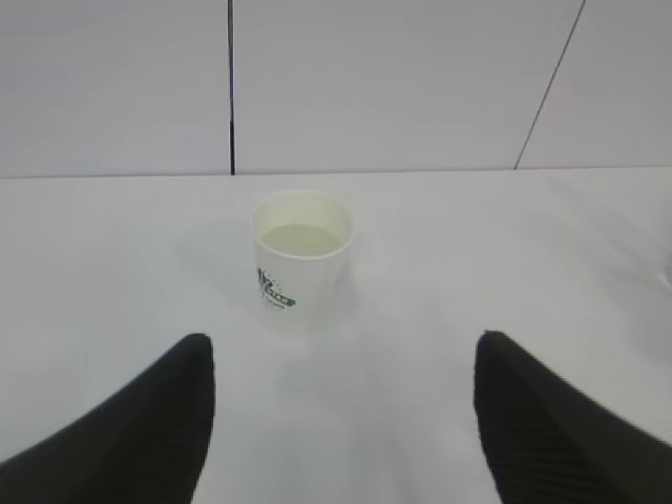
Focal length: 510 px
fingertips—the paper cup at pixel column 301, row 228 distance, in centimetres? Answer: Distance is 30.0 centimetres.
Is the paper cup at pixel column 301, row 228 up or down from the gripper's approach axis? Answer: Move the gripper down.
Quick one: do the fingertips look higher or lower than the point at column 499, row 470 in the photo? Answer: The fingertips are higher in the photo.
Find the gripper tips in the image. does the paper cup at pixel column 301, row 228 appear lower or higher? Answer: The paper cup at pixel column 301, row 228 is higher in the image.
